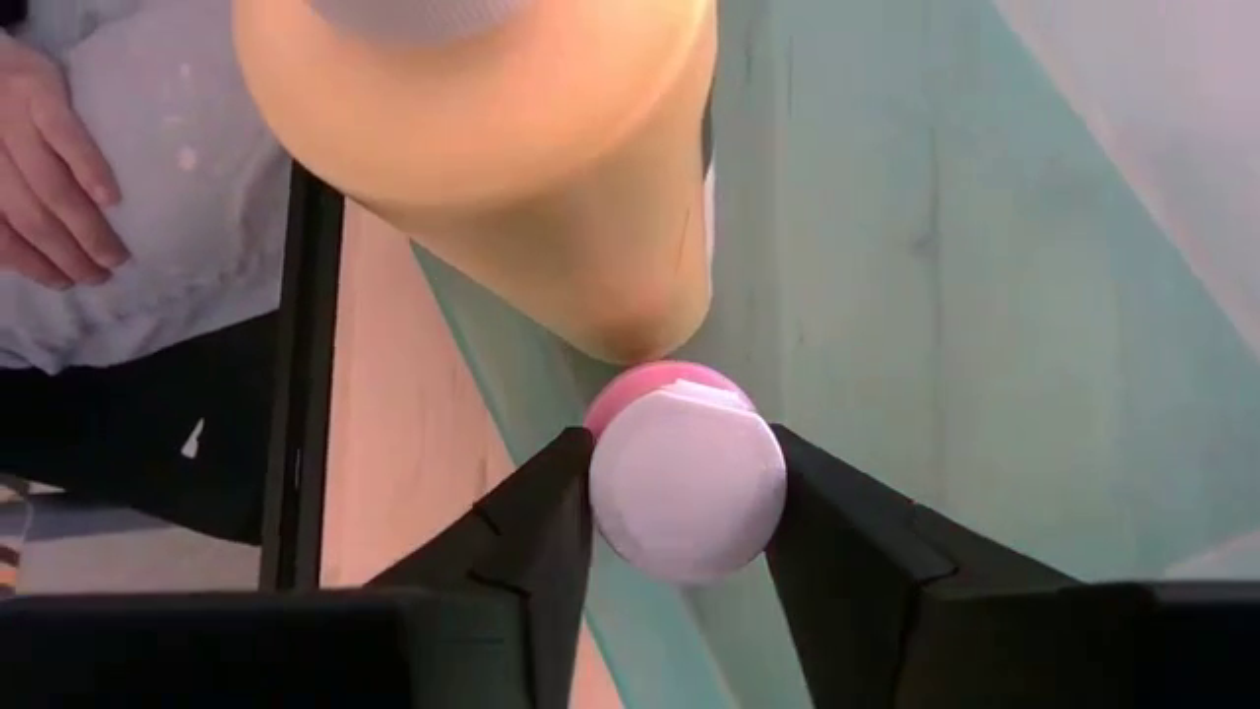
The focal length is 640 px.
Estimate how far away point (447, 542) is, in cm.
6.7
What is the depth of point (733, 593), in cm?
17.8
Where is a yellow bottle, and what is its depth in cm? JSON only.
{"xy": [493, 115], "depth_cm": 5.5}
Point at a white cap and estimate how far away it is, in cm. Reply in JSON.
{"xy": [690, 471], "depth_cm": 8.7}
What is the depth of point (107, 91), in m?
0.363
